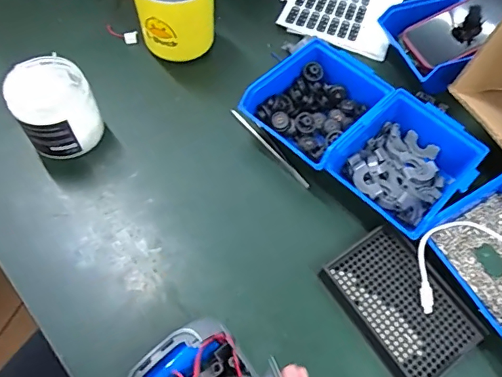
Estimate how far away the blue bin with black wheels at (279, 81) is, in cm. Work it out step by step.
Opposite edges: (356, 59), (281, 142)
Physical span ~ 12.9 cm
Span in pixels = sqrt((356 - 281)**2 + (142 - 59)**2) = 112 px
Focal length ~ 450 px
Depth = focal length * physical span / span in pixels = 450 * 12.9 / 112 = 51.8 cm
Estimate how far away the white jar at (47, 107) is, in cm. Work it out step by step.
Opposite edges: (30, 58), (80, 156)
Physical span ~ 11.4 cm
Span in pixels = sqrt((80 - 30)**2 + (156 - 58)**2) = 110 px
Depth = focal length * physical span / span in pixels = 450 * 11.4 / 110 = 46.6 cm
